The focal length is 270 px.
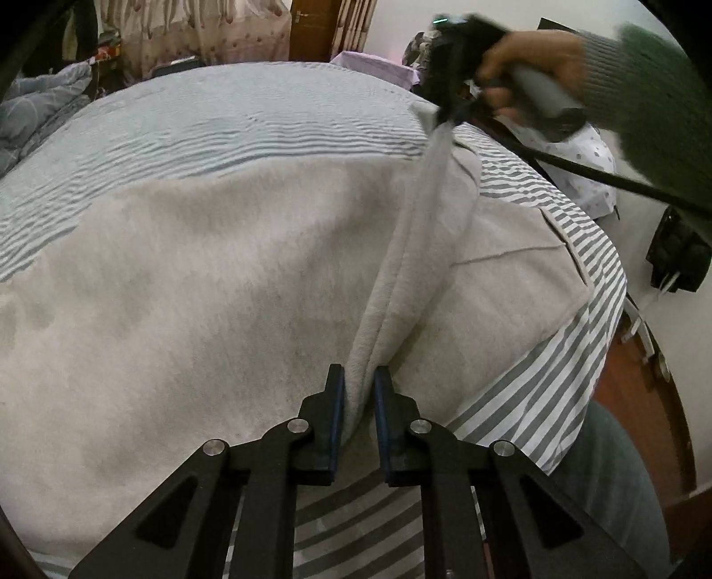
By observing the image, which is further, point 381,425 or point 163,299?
point 163,299

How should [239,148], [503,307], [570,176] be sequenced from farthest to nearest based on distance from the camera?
[570,176] > [239,148] > [503,307]

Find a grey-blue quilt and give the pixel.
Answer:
[31, 107]

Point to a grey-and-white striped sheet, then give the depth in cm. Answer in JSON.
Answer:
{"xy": [249, 120], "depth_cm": 31.3}

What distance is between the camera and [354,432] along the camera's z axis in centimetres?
11.7

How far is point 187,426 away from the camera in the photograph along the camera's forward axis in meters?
0.10

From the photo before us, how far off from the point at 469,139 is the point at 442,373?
56.5 centimetres

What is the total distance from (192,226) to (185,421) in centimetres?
12.7

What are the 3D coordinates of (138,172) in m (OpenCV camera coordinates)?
(-0.237, -0.140, 0.203)

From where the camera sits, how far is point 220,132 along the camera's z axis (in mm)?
278

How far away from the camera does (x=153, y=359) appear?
0.352 feet

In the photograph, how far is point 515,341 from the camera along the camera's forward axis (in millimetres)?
172

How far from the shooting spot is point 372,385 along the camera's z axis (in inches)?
4.97

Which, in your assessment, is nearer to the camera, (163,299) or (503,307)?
(163,299)

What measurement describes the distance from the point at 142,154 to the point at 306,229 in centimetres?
27.2

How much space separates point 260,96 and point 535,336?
1.953 feet

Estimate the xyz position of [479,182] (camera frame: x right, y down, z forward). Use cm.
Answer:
(16.2, -15.3, 30.8)

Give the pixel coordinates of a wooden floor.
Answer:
(641, 383)

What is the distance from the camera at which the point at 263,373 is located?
4.86 inches

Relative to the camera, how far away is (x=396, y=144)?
1.128 feet
